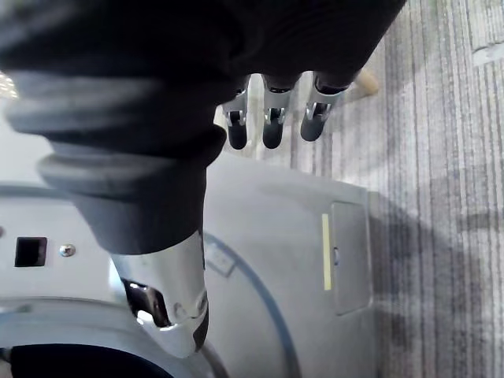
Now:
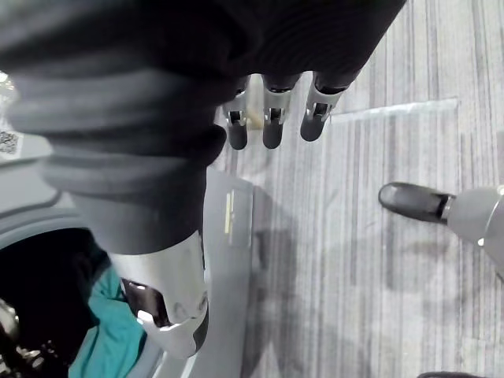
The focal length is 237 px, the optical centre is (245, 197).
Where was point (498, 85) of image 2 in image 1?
out of view
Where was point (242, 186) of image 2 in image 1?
[347, 195]
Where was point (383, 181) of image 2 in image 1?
out of view
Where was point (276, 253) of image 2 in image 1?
[433, 323]
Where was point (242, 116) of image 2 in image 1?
on the gripper
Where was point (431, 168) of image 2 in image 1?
out of view
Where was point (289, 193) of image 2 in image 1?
[452, 201]
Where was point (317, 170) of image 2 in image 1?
out of view
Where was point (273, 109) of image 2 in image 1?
on the gripper
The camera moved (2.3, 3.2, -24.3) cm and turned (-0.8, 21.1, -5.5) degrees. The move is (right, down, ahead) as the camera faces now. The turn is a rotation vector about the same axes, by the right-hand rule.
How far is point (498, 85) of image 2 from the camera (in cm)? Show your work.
Match in image 1: out of view, so can't triangulate
Depth by eye ≈ 45.6 cm
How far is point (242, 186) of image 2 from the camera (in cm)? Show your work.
Match in image 1: (347, 195)
Lens distortion: small
Without the rotation = (347, 195) rotated by (0.8, -21.1, 5.5) degrees = (254, 197)
Parallax in x = 254 - 242 = 12 px
Pixels from centre = 254 - 245 = 9 px
Depth = (focal length * move right - pixels from centre * move ahead) / parallax = (237 * 2.3 - 9 * (-24.3)) / 12 = (545.1 - (-218.7)) / 12 = 763.8 / 12 = 63.6 cm
